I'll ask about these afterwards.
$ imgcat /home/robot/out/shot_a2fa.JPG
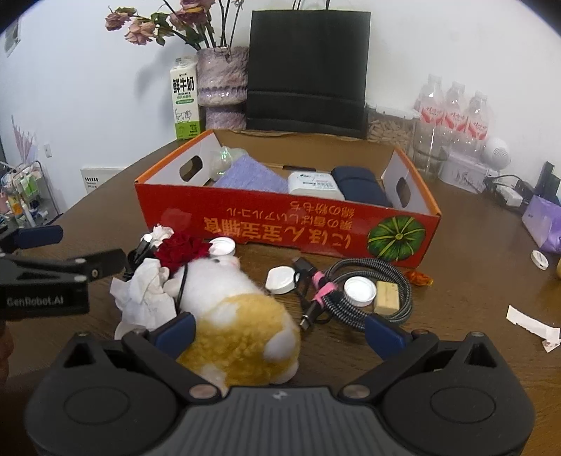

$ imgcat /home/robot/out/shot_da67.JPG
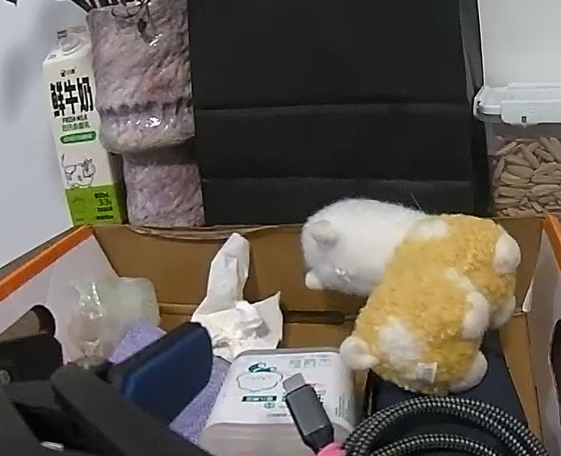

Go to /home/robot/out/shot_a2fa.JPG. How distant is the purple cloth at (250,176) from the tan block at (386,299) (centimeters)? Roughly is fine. 24
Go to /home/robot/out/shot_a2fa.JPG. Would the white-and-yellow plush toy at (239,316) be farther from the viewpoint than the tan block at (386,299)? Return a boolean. False
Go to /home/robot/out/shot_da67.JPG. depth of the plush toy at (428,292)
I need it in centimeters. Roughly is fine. 23
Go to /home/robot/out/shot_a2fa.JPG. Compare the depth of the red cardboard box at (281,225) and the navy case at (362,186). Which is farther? navy case
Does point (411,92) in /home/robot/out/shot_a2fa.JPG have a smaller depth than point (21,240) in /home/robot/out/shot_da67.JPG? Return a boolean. True
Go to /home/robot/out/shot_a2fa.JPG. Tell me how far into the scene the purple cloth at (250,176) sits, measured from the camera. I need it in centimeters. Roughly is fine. 35
